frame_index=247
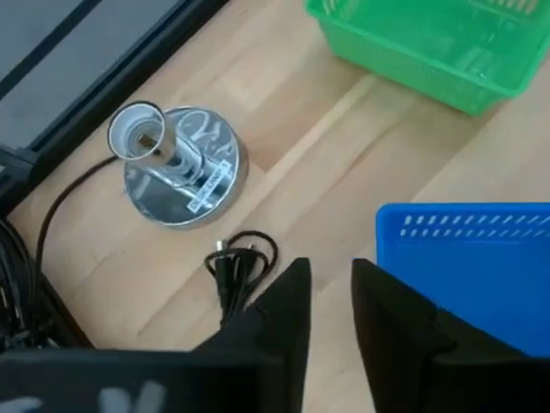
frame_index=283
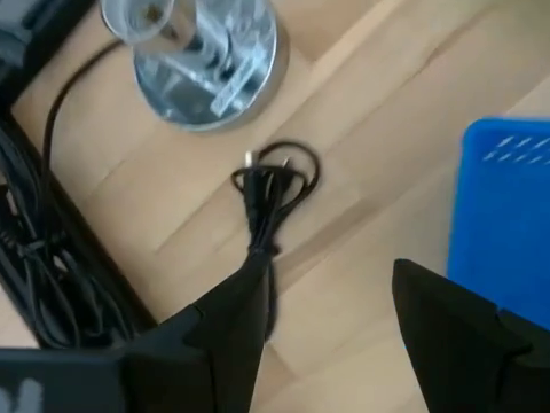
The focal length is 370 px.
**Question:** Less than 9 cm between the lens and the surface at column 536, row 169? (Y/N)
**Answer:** N.

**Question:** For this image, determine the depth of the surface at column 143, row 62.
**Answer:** Around 23.0 cm.

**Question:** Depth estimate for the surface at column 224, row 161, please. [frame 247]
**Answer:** Around 27.7 cm.

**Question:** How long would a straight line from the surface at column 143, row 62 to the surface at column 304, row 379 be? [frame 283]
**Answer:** Around 21.5 cm.

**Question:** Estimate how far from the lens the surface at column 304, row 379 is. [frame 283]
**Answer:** Around 21.9 cm.

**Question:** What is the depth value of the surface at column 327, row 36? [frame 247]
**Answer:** Around 27.6 cm.

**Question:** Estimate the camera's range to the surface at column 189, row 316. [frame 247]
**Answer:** Around 26.8 cm.

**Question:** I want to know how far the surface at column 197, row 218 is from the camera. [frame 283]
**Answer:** Around 23.7 cm.

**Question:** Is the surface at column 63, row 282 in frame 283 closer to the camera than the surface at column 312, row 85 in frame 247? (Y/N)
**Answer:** Y.

